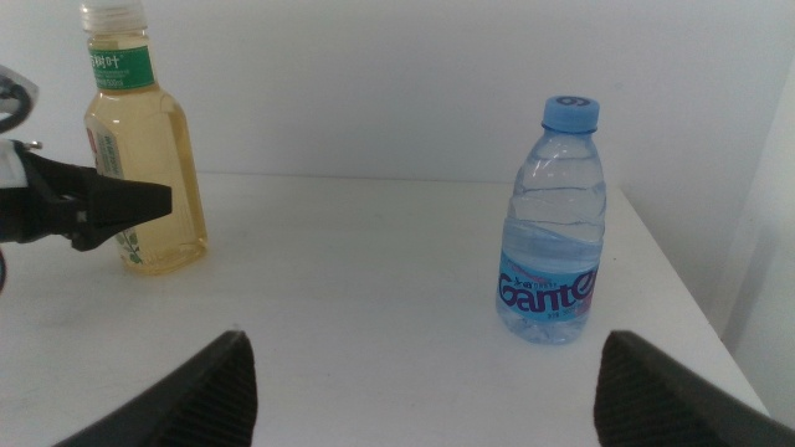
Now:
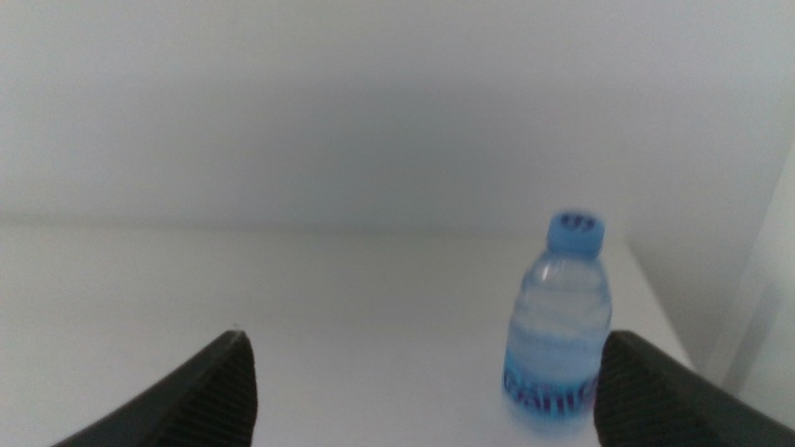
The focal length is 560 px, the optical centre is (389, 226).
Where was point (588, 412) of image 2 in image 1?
[584, 313]
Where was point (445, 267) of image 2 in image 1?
[439, 206]
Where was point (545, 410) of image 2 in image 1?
[540, 308]
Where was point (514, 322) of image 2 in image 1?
[509, 219]
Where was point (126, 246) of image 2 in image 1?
hidden
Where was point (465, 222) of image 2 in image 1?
[459, 168]
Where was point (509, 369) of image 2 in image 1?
[504, 273]
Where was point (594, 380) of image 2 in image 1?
[590, 276]
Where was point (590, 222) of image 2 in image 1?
[586, 101]
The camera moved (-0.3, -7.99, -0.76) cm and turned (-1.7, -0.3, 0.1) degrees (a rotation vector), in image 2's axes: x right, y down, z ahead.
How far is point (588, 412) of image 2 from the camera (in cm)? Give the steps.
Match in image 1: (584, 313)
Lens distortion: small
Without the rotation = (584, 313) rotated by (1.7, 0.3, -0.1) degrees = (587, 296)
Disparity in y = 296 - 412 = -116 px
Pixels from centre = 296 - 226 = 70 px
Depth = (focal length × move down - pixels from centre × move ahead) / disparity = (560 × (-7.99) - 70 × (-0.76)) / (-116) = (-4474.4 - (-53.2)) / (-116) = -4421.2 / (-116) = 38.1 cm
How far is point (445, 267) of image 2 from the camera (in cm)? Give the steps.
Match in image 1: (439, 206)
Lens distortion: small
Without the rotation = (439, 206) rotated by (1.7, 0.3, -0.1) degrees = (442, 189)
Disparity in y = 189 - 267 = -78 px
Pixels from centre = 189 - 226 = -37 px
Depth = (focal length × move down - pixels from centre × move ahead) / disparity = (560 × (-7.99) - (-37) × (-0.76)) / (-78) = (-4474.4 - 28.12) / (-78) = -4502.52 / (-78) = 57.7 cm
